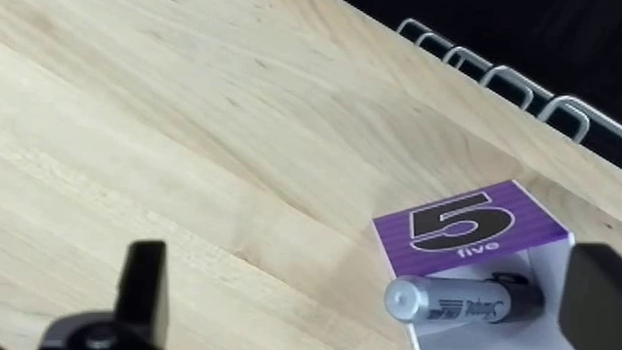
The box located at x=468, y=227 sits 37.1 cm from the camera.
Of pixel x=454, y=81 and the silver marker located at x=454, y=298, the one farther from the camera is pixel x=454, y=81.
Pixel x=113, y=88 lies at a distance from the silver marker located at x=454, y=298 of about 20.4 cm.
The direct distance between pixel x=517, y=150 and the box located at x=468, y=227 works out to 6.5 cm.
